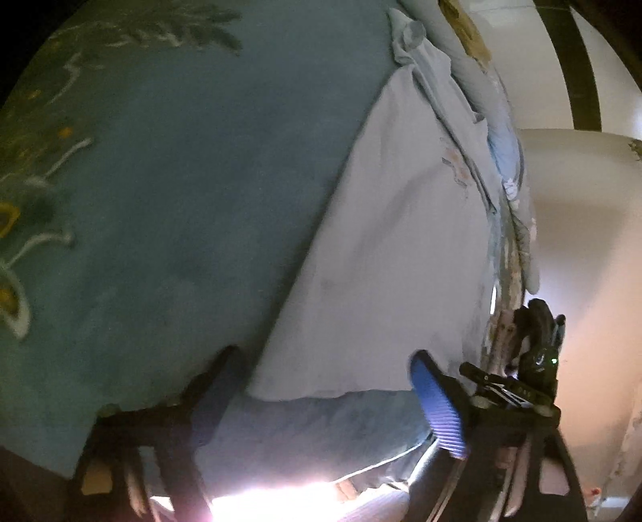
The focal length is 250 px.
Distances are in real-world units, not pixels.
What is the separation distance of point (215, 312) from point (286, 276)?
0.143 feet

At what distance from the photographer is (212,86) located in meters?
0.088

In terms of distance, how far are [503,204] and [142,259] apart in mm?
732

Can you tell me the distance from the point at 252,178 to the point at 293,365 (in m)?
0.109

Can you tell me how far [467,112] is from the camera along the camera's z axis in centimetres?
32.3

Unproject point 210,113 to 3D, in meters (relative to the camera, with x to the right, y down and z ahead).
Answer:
(-0.058, -0.083, 0.092)

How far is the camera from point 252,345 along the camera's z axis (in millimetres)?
123

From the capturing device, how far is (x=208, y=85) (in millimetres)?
87

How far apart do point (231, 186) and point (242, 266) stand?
0.132 feet

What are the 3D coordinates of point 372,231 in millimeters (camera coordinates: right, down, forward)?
(35, -36, 176)

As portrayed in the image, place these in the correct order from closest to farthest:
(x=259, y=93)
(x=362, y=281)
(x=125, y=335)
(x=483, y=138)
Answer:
(x=125, y=335) < (x=259, y=93) < (x=362, y=281) < (x=483, y=138)

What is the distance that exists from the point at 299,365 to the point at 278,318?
0.117 ft

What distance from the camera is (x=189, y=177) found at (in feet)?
0.304

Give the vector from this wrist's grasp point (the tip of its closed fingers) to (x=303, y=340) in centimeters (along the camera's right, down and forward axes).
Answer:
(-1.3, 0.2, 1.5)

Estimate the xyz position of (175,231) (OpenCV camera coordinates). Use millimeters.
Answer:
(-67, -21, 92)

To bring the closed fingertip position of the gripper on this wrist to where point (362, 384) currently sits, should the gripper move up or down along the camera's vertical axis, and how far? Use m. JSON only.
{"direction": "down", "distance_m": 0.050}

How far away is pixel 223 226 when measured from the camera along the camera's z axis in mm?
107

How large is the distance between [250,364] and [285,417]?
47 millimetres

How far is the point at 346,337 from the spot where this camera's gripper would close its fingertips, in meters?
0.042

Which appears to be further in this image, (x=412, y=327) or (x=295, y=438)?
(x=412, y=327)

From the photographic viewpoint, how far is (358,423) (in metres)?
0.187

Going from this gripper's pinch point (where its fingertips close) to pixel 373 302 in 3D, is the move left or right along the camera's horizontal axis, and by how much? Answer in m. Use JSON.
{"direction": "right", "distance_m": 0.038}

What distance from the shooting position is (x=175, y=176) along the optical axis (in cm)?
8.8

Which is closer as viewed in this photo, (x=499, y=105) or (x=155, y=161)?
(x=155, y=161)

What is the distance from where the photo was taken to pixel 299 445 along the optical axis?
147mm

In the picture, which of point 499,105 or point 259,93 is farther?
point 499,105

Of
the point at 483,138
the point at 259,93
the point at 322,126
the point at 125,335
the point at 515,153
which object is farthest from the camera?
the point at 515,153
